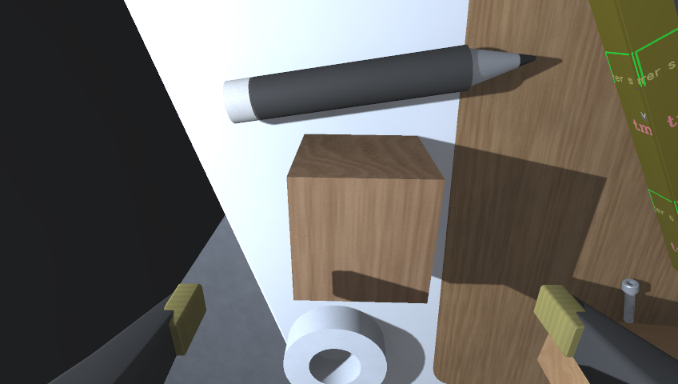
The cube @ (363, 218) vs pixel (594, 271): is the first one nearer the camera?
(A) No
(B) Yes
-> B
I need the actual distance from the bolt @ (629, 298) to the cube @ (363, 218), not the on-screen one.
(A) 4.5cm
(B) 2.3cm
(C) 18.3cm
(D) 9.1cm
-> C
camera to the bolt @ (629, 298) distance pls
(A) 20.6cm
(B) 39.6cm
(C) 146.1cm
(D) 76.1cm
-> A
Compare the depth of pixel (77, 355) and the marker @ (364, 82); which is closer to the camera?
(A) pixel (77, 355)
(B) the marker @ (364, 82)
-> B
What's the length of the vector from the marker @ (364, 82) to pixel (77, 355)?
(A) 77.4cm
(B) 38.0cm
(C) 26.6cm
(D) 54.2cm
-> B
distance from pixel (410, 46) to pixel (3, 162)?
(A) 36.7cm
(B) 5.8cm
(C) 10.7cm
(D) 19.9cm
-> A
